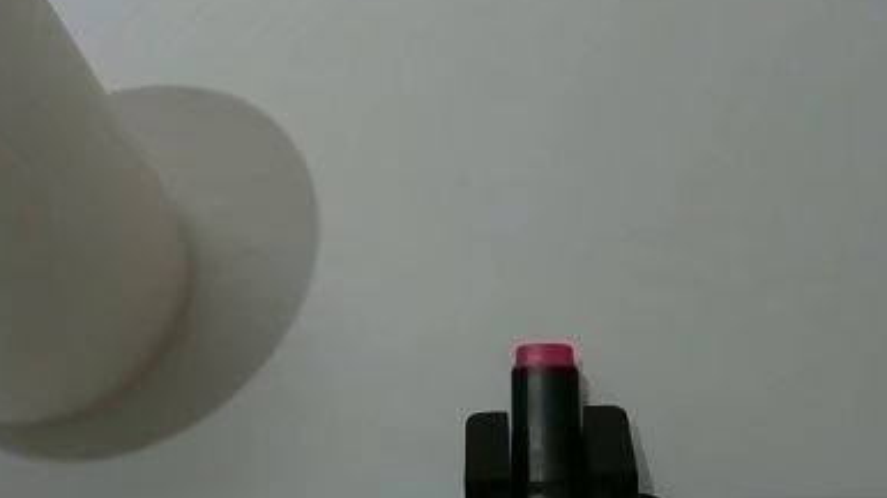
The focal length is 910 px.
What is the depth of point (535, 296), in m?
0.202
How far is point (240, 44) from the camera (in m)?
0.241
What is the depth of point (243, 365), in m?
0.200
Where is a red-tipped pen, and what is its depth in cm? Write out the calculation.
Pixel: (544, 383)
Endpoints: (515, 483), (584, 480)
Span in pixels = √((584 - 515)² + (483 - 480)²) = 69 px
Actual span ≈ 1.2 cm
Distance = focal length · actual span / span in pixels = 910 · 1.2 / 69 = 15.8 cm
